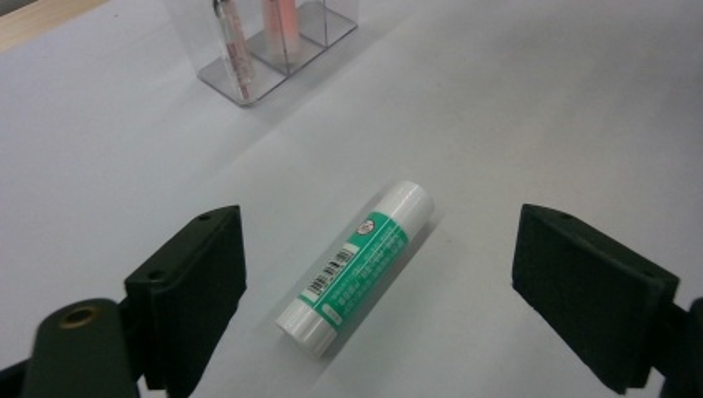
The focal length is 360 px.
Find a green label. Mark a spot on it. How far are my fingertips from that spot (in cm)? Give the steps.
Where the fingertips would meet: pixel (382, 223), depth ≈ 11.4 cm
Green label: pixel (367, 254), depth ≈ 16.8 cm
Ahead = object depth - fingertip depth = 16.8 - 11.4 = 5.4 cm
Right of the fingertips ≈ -0.2 cm
Down from the fingertips ≈ 1.8 cm
Total distance = √(ahead² + right² + down²) = √(5.4² + (-0.2)² + 1.8²) = 5.7 cm
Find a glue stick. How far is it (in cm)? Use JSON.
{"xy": [310, 320], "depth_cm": 15.3}
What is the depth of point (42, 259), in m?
0.192
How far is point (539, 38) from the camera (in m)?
0.290
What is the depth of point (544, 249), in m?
0.084
